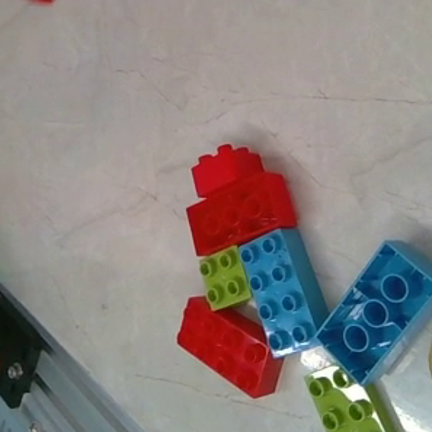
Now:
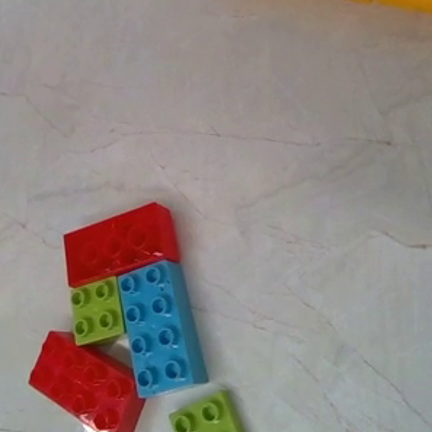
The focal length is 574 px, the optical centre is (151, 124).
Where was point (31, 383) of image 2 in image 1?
[179, 344]
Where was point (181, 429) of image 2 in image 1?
[316, 391]
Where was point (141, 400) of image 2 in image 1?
[279, 359]
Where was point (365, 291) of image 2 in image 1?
out of view
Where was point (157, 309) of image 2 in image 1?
[278, 277]
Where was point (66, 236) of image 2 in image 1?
[188, 209]
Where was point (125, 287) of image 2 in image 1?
[246, 257]
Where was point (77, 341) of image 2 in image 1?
[212, 307]
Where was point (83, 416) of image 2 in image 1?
[227, 377]
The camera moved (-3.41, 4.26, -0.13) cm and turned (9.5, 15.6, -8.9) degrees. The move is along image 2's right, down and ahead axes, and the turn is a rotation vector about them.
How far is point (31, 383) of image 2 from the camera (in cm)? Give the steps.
Same point in image 1: (179, 344)
Lens distortion: small
Corrected for the turn = (179, 344) rotated by (-9.5, -15.6, 8.9) degrees = (-31, 461)
Shift in y = 461 − 383 = 78 px
Pixels from centre = 461 − 124 = 337 px
Depth = (focal length × move down − pixels from centre × move ahead) ÷ shift = (574 × 4.26 − 337 × (-0.13)) ÷ 78 = (2445.24 − (-43.81)) ÷ 78 = 2489.05 ÷ 78 = 31.9 cm
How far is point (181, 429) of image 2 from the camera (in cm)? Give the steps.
Same point in image 1: (316, 391)
Lens distortion: small
Corrected for the turn = (316, 391) rotated by (-9.5, -15.6, 8.9) degrees = (110, 519)
Shift in y = 519 − 429 = 90 px
Pixels from centre = 519 − 124 = 395 px
Depth = (focal length × move down − pixels from centre × move ahead) ÷ shift = (574 × 4.26 − 395 × (-0.13)) ÷ 90 = (2445.24 − (-51.35)) ÷ 90 = 2496.59 ÷ 90 = 27.7 cm
